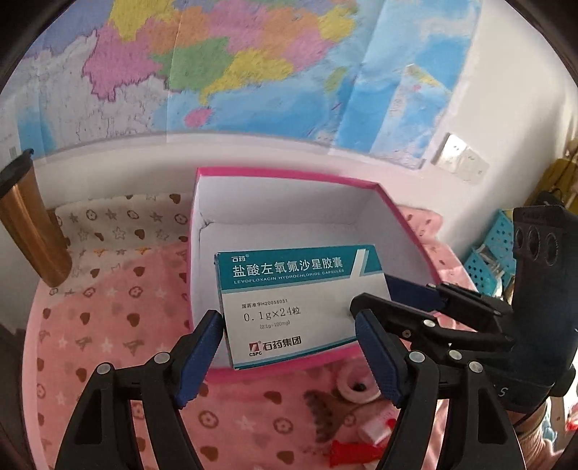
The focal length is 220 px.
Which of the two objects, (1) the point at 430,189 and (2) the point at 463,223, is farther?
(2) the point at 463,223

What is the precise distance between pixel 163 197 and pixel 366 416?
0.407 meters

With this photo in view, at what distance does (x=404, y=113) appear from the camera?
28.1 cm

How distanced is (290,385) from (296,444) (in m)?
0.073

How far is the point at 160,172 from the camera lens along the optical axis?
0.272 meters

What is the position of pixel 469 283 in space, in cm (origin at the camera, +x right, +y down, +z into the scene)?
(45.7, 7.5, 42.8)

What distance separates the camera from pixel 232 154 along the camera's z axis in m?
0.288

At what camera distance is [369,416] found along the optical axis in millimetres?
209

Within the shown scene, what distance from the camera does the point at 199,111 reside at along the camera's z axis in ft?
0.739

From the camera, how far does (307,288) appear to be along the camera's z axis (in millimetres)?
130

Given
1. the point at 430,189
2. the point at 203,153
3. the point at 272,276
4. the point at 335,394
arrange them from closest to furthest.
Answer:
the point at 272,276, the point at 335,394, the point at 203,153, the point at 430,189

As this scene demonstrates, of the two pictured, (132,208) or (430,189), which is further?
(430,189)

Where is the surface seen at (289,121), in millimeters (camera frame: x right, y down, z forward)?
(-1, -184, 268)

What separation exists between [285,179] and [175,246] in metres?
0.192

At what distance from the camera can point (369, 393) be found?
20.5cm

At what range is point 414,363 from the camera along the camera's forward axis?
2.66 inches

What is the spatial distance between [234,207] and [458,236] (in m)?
0.766

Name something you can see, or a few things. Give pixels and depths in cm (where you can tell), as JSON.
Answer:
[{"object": "copper tumbler", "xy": [29, 224]}, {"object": "teal-and-white medicine box", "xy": [289, 304], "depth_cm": 12.2}, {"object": "blue basket", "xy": [495, 250]}, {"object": "pink patterned blanket", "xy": [108, 344], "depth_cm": 18.4}]
